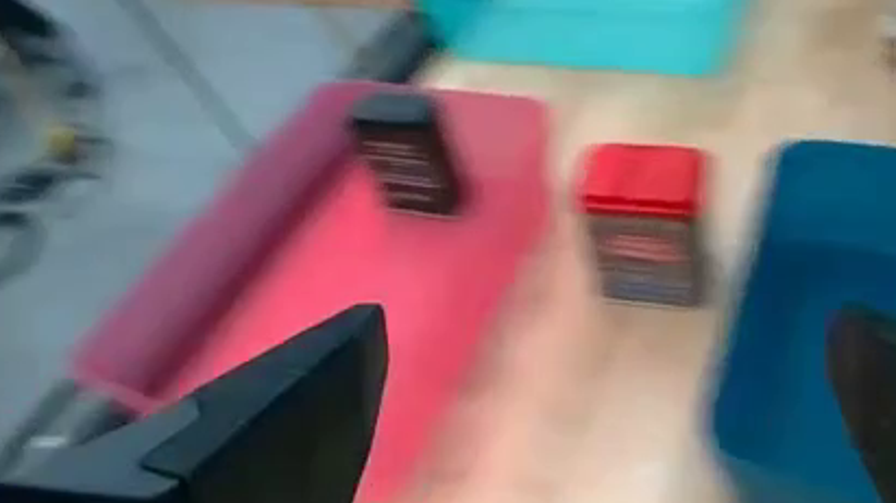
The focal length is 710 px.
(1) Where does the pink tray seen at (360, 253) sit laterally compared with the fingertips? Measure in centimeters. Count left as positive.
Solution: 12.6
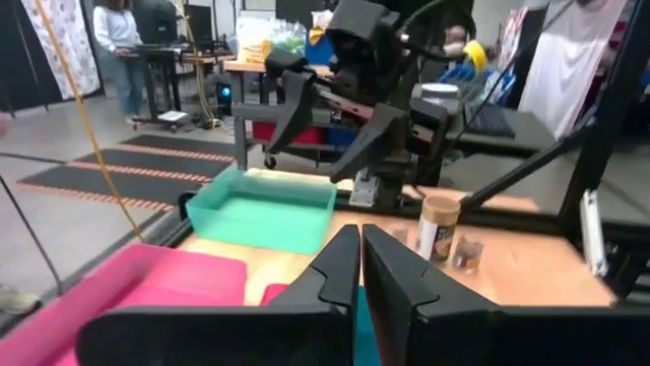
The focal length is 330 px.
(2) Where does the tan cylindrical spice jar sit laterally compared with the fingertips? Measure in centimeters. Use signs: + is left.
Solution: -16.8
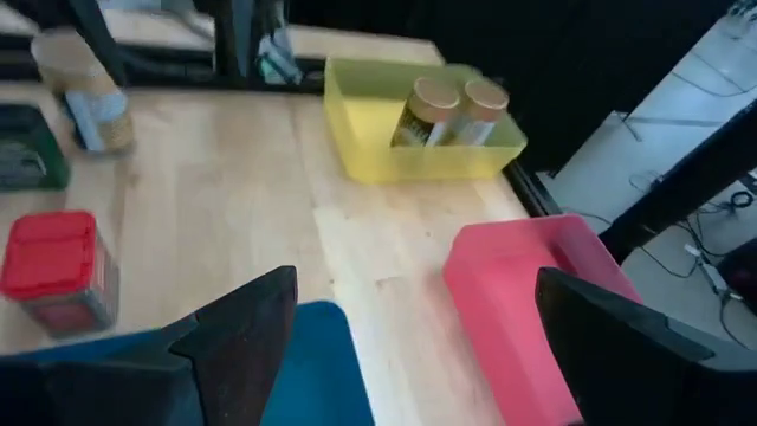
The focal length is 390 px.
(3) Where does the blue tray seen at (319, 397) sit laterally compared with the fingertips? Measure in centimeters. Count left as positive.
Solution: 6.3
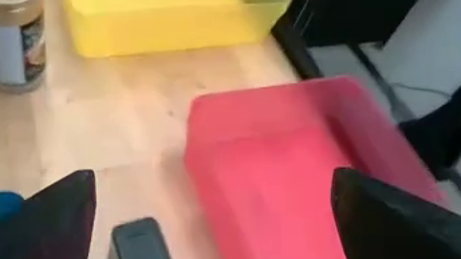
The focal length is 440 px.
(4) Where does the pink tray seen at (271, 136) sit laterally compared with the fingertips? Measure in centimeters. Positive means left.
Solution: -9.1
